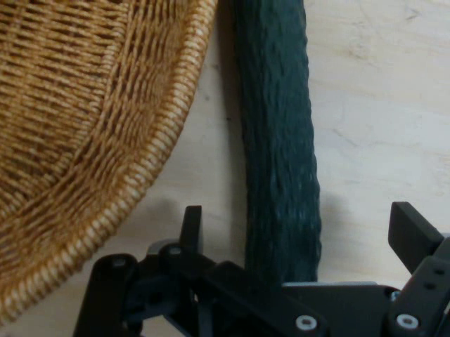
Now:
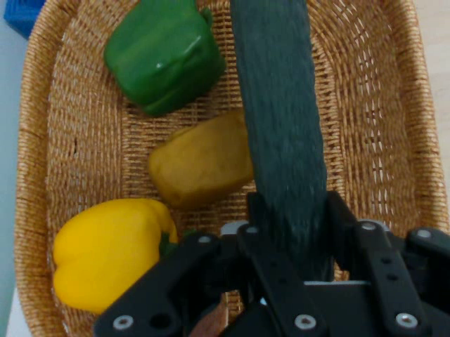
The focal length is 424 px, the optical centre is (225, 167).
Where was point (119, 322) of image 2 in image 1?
on the gripper
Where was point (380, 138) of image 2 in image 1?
out of view
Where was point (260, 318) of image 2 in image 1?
on the gripper
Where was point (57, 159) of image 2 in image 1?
out of view
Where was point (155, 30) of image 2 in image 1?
out of view
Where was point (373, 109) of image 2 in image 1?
out of view
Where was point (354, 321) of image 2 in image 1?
on the gripper
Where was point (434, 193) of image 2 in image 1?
[186, 41]
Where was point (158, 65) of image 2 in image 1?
out of view
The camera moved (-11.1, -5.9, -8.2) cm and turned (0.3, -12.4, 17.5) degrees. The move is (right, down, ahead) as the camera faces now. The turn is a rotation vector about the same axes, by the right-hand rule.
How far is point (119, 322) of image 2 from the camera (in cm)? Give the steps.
Same point in image 1: it moves with the camera, so can't triangulate
Depth: about 10.3 cm
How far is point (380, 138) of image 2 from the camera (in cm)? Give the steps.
Same point in image 1: out of view, so can't triangulate
Depth: about 29.9 cm
